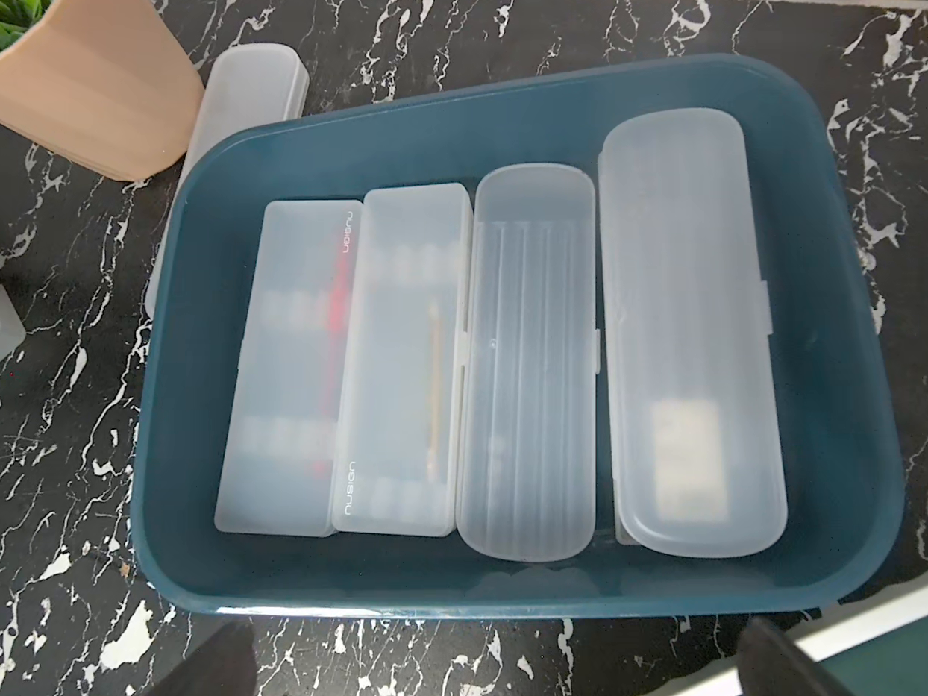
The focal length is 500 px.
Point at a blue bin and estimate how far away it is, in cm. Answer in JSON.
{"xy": [447, 137], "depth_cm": 29.6}
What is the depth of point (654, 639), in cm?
26.2
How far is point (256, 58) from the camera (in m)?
0.380
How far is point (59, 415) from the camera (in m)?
0.353
